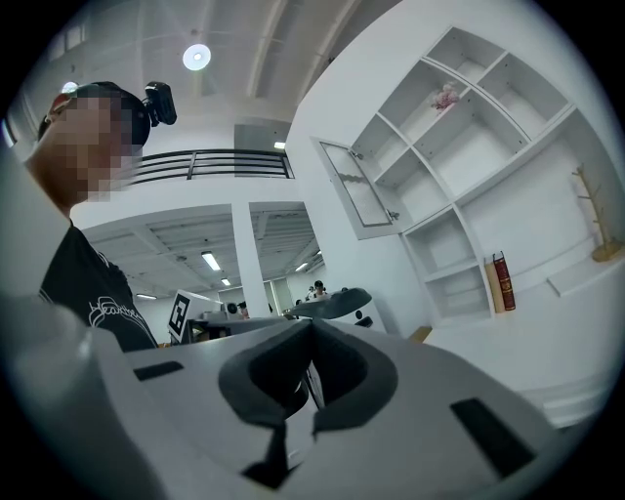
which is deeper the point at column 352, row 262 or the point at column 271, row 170 Probably the point at column 271, row 170.
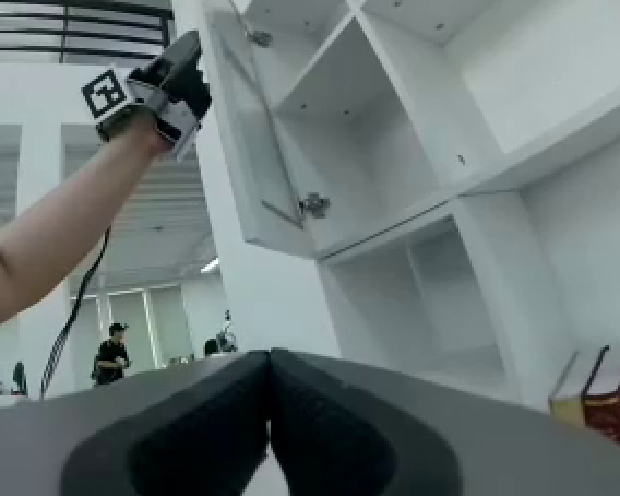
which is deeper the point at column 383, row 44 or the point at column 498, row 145 Probably the point at column 498, row 145.
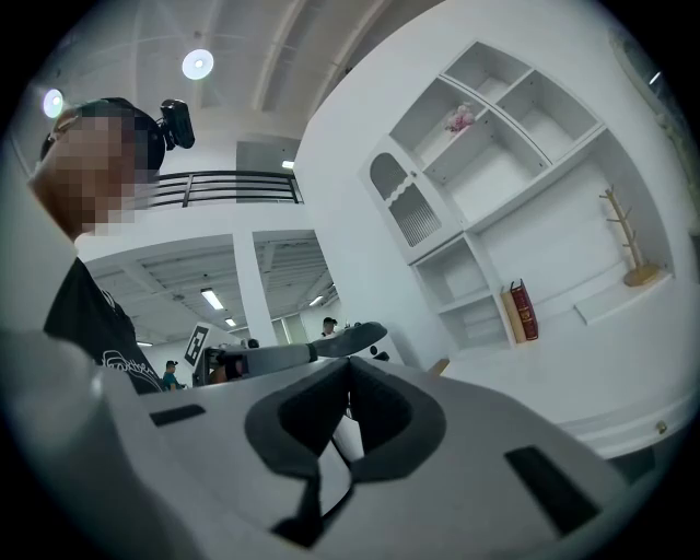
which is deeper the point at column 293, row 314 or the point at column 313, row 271 Probably the point at column 293, row 314.
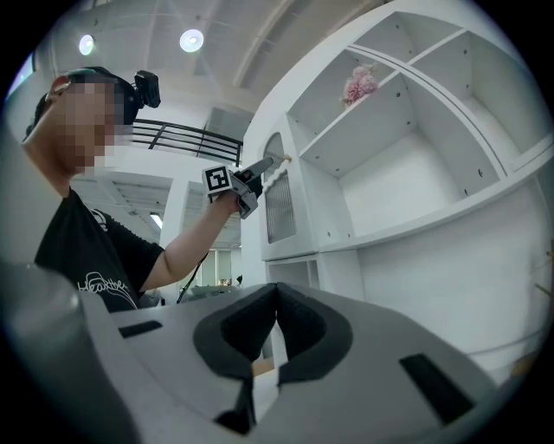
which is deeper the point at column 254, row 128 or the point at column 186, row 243 Probably the point at column 254, row 128.
